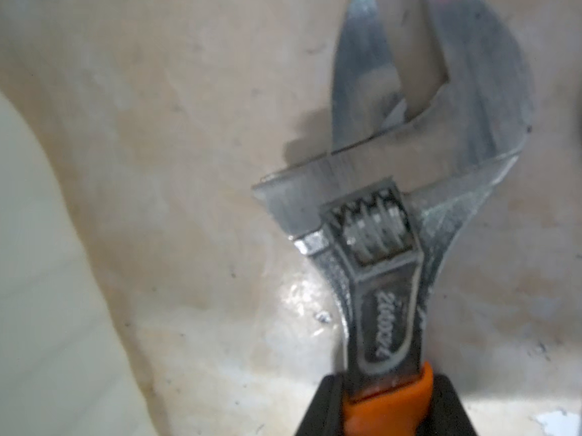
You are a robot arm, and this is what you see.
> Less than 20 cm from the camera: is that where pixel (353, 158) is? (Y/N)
Y
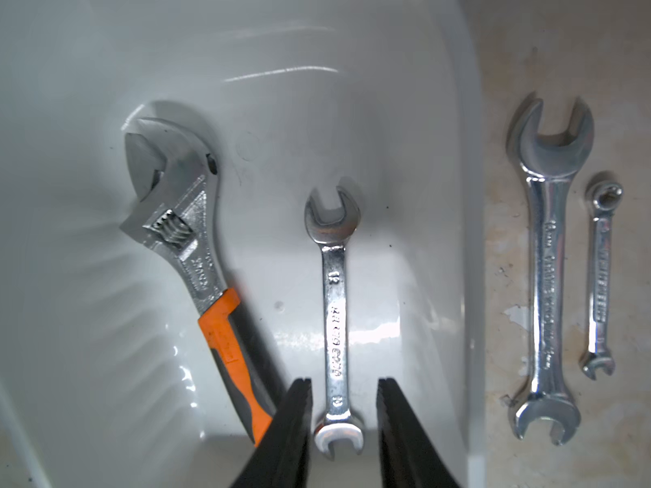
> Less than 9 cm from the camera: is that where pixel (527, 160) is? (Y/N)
N
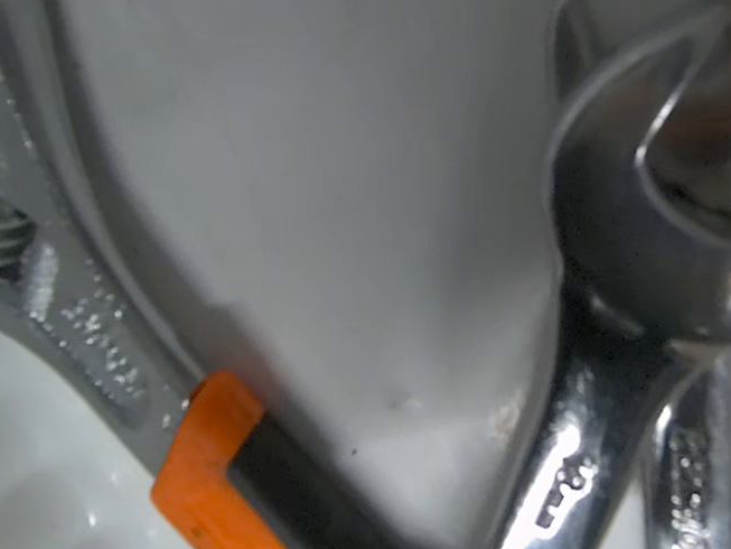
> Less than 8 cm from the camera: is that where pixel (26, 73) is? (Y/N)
N
